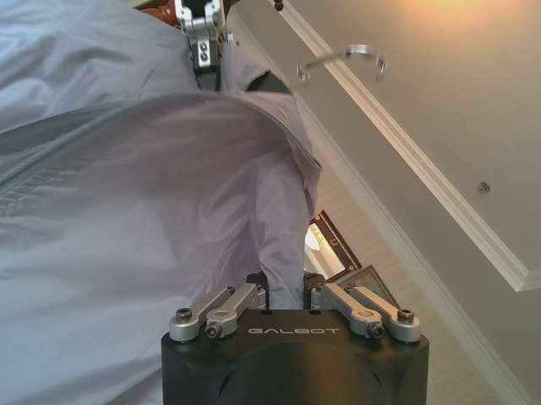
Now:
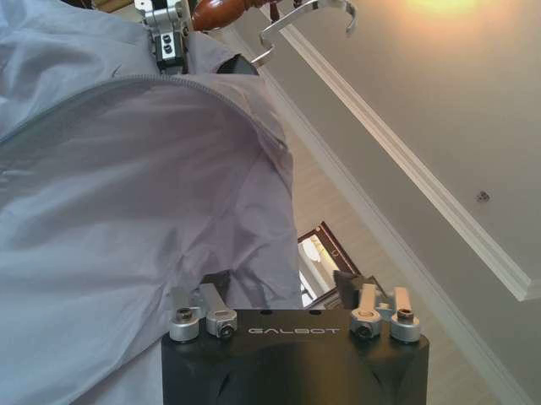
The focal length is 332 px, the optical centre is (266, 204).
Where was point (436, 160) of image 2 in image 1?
[438, 151]
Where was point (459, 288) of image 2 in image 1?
[456, 278]
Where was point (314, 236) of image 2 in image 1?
[314, 225]
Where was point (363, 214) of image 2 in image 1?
[363, 203]
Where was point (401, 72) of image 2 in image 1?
[406, 61]
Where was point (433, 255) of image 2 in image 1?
[431, 245]
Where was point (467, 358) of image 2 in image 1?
[462, 345]
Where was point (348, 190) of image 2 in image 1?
[349, 179]
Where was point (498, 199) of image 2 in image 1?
[498, 191]
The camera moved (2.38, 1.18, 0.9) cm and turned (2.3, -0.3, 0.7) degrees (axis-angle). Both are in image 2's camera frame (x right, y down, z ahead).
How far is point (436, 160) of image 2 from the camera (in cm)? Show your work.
Match in image 1: (438, 151)
Lens distortion: small
Without the rotation = (438, 151) rotated by (-2.3, 0.3, -0.7) degrees = (439, 162)
Shift in x = 439 - 436 = 3 px, too small to triangulate
Estimated depth ~ 265.0 cm
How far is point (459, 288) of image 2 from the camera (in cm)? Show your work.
Match in image 1: (456, 278)
Lens distortion: small
Without the rotation = (456, 278) rotated by (-2.3, 0.3, -0.7) degrees = (461, 290)
Shift in x = 461 - 459 = 2 px, too small to triangulate
Estimated depth ~ 308.9 cm
